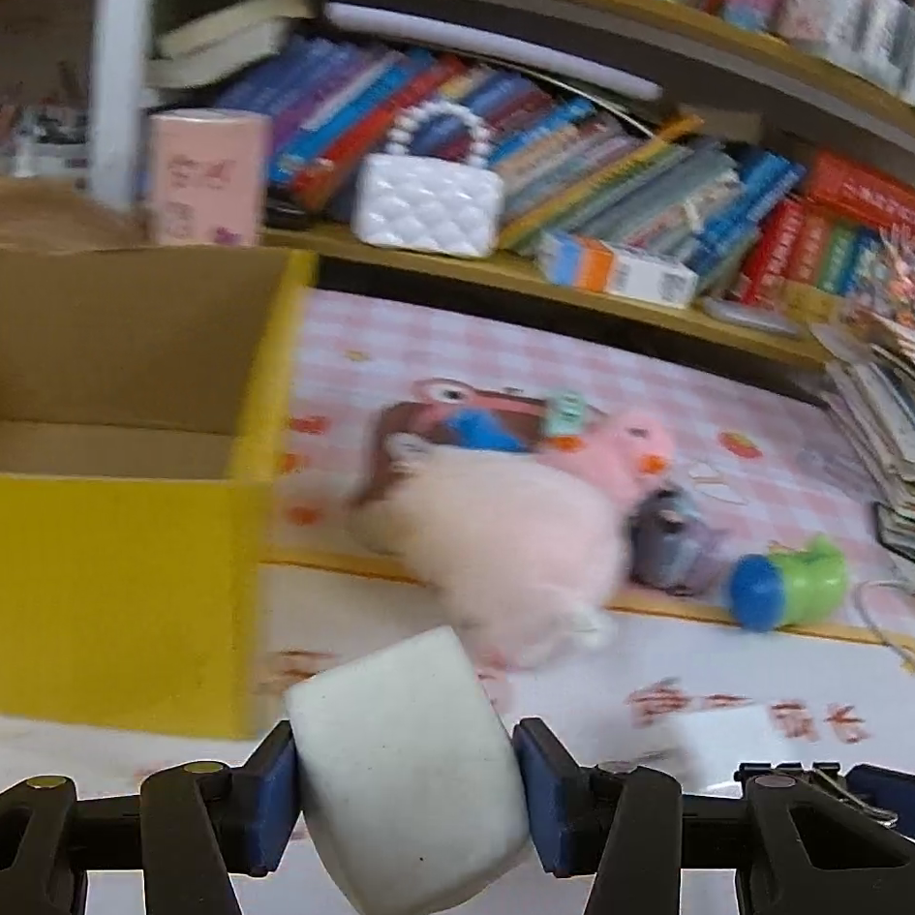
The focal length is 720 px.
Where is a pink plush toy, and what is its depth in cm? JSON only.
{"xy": [522, 550], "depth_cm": 28.4}
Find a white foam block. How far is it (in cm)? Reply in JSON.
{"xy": [414, 799], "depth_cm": 12.6}
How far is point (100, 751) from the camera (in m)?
0.25
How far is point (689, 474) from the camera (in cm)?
48.1
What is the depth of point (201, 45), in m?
0.52
